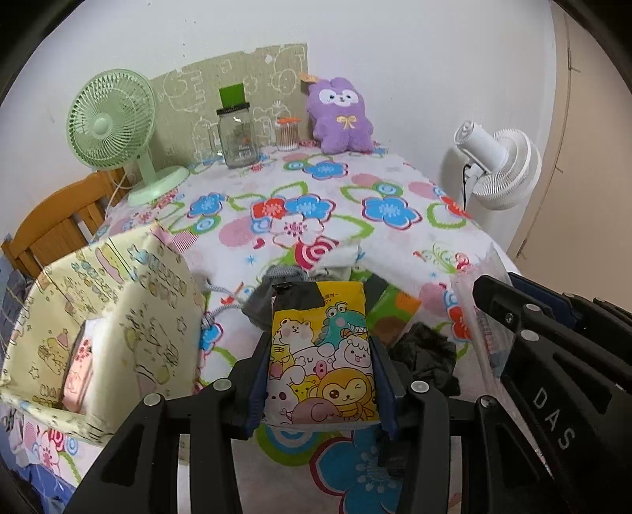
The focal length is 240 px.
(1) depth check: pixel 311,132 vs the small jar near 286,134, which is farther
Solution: My answer is pixel 311,132.
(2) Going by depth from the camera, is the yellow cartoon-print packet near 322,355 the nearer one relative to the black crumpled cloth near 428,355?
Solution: yes
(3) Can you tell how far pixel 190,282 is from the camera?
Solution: I'd say 186 mm.
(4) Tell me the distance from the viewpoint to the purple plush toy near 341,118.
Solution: 442 mm, roughly.
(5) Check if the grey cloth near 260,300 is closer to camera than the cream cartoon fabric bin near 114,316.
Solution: no
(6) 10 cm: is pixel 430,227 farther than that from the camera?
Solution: yes
